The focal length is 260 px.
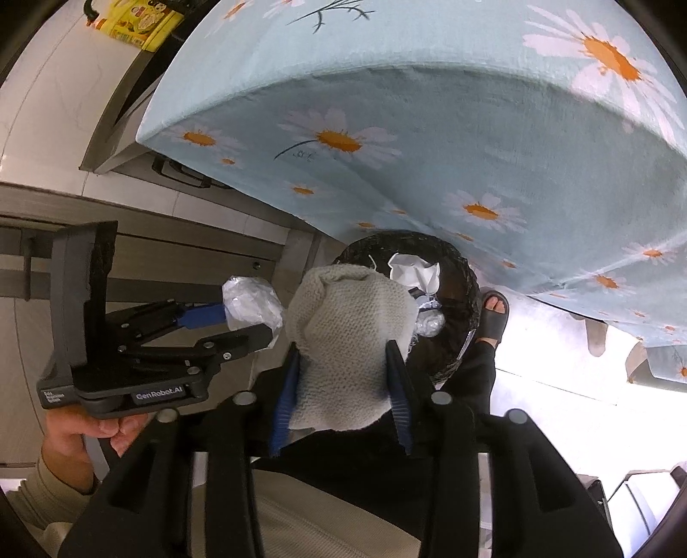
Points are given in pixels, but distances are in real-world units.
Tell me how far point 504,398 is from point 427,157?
0.953 m

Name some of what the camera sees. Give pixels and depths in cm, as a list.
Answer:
- knitted sock (348,335): 11.3 cm

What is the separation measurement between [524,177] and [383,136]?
0.062m

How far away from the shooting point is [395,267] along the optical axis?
1.466ft

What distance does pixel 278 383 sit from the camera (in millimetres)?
87

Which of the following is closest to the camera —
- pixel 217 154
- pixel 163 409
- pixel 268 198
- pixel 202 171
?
pixel 163 409

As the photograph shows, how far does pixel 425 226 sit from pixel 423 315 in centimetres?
19.3

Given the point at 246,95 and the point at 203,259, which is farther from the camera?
the point at 203,259

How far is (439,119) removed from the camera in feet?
0.235

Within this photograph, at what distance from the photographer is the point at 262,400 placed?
0.078 m

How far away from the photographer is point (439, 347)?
0.410m

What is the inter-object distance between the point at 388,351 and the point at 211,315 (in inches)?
6.38

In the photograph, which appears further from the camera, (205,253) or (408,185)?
(205,253)

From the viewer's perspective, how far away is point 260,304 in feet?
0.607

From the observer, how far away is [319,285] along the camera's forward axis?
126mm

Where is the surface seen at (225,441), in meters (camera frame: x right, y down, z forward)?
(-0.031, 0.042, 0.057)

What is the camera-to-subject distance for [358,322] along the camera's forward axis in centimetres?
11.7

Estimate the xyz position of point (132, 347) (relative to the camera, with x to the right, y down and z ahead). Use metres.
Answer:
(-0.132, 0.040, 0.126)
